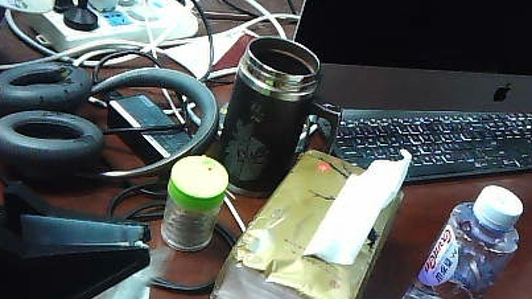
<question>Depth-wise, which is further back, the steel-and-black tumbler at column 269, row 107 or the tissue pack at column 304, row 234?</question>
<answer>The steel-and-black tumbler is farther.</answer>
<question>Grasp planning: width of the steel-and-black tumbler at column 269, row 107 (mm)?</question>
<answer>That'd be about 80 millimeters.</answer>
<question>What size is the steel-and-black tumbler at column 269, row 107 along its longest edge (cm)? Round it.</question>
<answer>It measures roughly 17 centimeters.</answer>
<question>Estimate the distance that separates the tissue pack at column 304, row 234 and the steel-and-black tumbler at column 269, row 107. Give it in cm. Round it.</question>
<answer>It comes to 15 centimeters.</answer>
